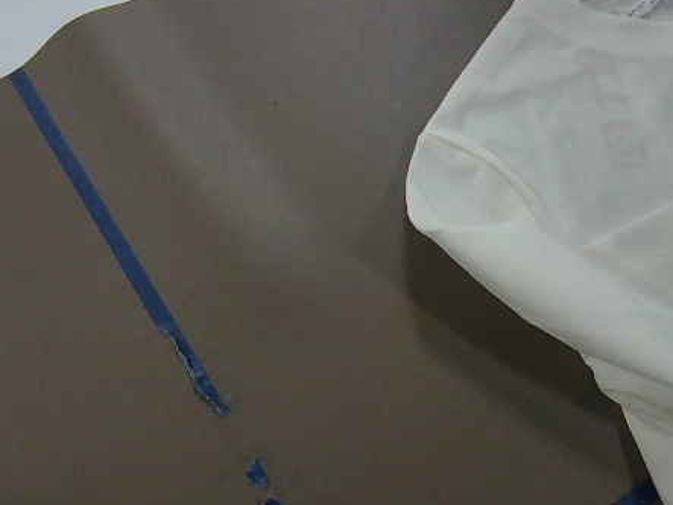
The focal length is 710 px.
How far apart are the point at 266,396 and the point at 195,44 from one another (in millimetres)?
223

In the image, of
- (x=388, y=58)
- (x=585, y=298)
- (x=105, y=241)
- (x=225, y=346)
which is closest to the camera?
(x=585, y=298)

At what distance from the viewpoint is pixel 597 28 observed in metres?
0.425

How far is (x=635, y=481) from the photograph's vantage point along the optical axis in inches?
13.14

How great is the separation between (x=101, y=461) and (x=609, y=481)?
0.822ft

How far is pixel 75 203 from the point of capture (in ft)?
1.330

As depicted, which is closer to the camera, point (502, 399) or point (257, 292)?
point (502, 399)

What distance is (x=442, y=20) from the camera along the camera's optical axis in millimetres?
436

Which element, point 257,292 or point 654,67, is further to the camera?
point 654,67

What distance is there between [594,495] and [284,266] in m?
0.192

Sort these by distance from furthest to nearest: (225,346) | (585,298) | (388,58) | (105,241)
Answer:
(388,58) → (105,241) → (225,346) → (585,298)

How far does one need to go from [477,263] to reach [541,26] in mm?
170

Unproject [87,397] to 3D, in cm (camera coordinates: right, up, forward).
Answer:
(-13.1, -7.6, 36.3)

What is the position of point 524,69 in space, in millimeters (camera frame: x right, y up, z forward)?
(108, 105, 418)

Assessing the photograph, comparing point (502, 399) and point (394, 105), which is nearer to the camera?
point (502, 399)

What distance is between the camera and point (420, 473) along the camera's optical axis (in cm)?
34.0

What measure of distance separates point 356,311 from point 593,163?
15.4cm

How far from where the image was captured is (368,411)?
0.352 m

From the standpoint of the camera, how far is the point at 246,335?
37.1cm

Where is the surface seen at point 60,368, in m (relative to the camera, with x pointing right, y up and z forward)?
(-0.147, -0.062, 0.370)

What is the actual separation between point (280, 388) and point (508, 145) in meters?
0.184

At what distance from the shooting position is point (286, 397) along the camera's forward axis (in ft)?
1.172

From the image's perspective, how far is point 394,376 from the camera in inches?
14.11
